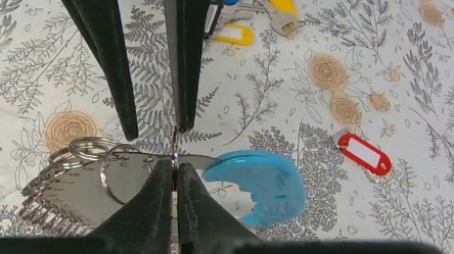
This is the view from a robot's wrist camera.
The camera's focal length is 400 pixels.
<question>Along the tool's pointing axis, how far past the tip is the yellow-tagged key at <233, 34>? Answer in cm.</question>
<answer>21.9</answer>
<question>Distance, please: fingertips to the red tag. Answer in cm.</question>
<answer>24.5</answer>
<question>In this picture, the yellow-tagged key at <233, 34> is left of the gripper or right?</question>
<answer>right</answer>
